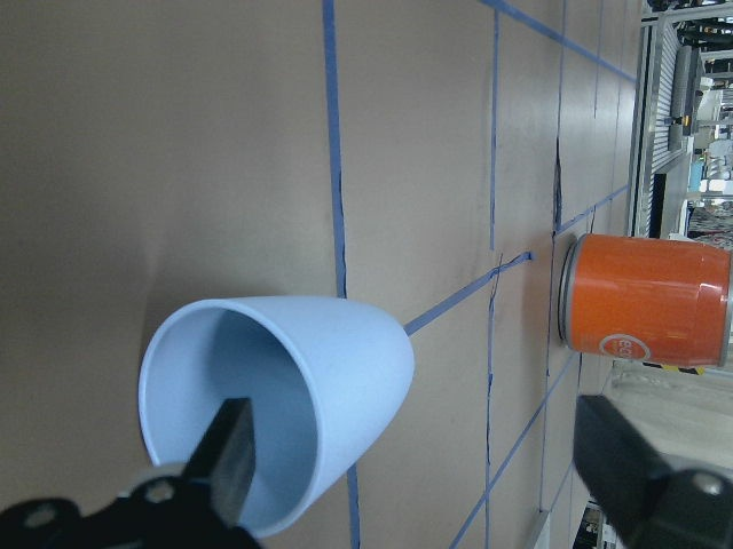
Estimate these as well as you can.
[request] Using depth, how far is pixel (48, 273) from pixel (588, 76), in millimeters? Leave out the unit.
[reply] 761
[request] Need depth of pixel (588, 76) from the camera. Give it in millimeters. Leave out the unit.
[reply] 752
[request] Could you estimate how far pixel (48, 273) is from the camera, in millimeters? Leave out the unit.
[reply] 167
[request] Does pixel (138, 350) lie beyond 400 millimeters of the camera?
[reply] no
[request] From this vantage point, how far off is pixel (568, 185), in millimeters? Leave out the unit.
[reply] 736
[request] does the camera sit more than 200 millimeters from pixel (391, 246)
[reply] yes
